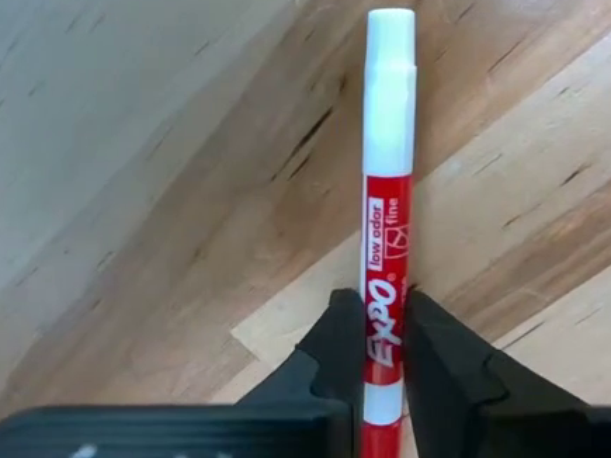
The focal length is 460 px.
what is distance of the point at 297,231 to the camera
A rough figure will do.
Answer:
About 8 cm.
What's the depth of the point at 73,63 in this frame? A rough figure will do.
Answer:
About 7 cm.
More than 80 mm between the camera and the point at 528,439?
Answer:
No.
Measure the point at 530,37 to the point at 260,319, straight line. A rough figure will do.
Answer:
About 6 cm.
